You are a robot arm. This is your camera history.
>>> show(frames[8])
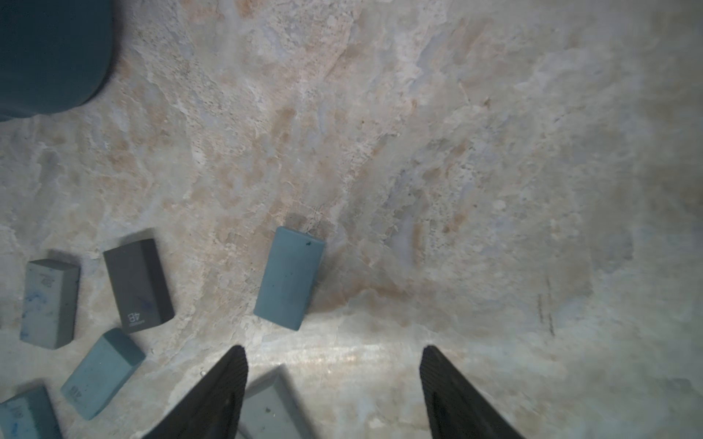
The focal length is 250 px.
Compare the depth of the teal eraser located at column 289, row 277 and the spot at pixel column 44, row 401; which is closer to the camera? the teal eraser located at column 289, row 277
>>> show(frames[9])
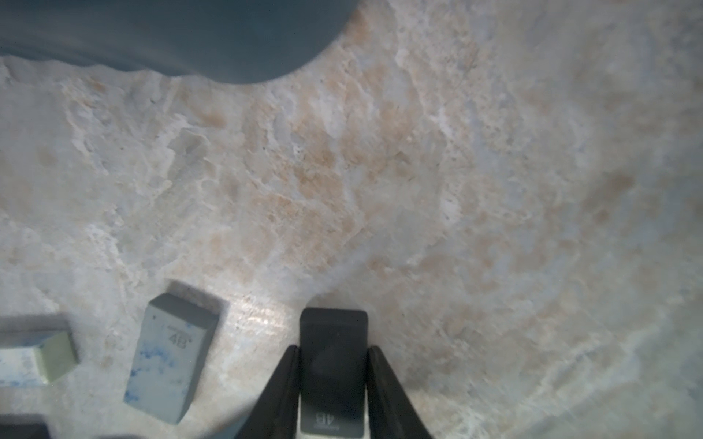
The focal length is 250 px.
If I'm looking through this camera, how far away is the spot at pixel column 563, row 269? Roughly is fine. approx. 9 centimetres
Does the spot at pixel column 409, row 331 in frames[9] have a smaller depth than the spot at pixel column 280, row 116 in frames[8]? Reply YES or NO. YES
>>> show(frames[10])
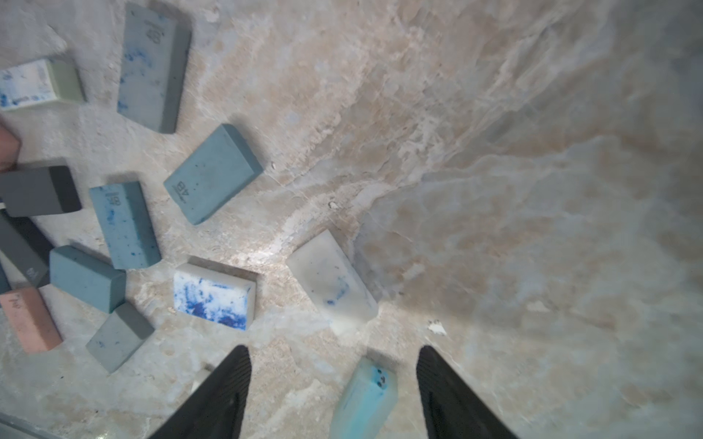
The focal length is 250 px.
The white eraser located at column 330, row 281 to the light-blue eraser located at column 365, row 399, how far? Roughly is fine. approx. 6 centimetres
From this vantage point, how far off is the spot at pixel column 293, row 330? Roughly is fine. approx. 14 centimetres
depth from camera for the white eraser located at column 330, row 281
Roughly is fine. approx. 11 centimetres
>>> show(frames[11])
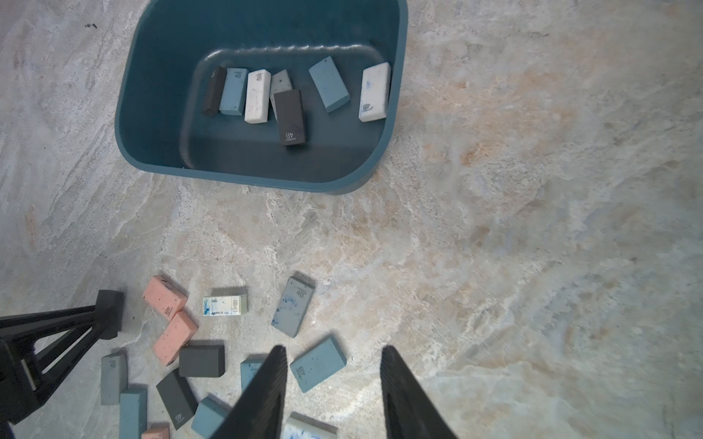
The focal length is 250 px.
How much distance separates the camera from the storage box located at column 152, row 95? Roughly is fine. approx. 24 centimetres
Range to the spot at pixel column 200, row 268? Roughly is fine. approx. 26 centimetres
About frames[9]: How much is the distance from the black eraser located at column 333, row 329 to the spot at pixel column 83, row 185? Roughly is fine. approx. 11 centimetres
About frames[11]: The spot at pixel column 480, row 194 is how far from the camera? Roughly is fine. approx. 20 centimetres
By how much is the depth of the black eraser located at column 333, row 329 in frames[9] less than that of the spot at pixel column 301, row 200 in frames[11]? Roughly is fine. 15 centimetres
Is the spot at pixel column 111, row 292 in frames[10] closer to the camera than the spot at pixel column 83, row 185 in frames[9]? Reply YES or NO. NO
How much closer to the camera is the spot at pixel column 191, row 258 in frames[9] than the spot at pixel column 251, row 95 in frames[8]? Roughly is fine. 3 centimetres
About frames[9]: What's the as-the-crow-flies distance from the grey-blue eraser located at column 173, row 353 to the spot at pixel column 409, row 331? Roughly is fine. approx. 9 centimetres
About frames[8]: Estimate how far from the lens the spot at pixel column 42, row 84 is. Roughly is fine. approx. 11 centimetres
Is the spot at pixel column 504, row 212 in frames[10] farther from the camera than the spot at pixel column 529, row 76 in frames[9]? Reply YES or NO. YES
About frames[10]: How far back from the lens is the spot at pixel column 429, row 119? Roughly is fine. approx. 10 centimetres
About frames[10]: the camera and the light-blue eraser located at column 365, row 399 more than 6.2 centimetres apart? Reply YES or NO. YES
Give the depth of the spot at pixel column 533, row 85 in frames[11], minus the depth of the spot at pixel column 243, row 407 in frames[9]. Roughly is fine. 10 centimetres
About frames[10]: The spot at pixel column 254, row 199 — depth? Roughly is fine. approx. 12 centimetres
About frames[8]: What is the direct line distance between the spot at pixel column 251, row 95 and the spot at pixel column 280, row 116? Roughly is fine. approx. 2 centimetres
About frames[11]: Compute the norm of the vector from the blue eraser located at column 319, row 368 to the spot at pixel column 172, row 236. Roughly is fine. approx. 20 centimetres
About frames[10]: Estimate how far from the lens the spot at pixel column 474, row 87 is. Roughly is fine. approx. 9 centimetres
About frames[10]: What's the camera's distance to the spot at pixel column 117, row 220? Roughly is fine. approx. 13 centimetres
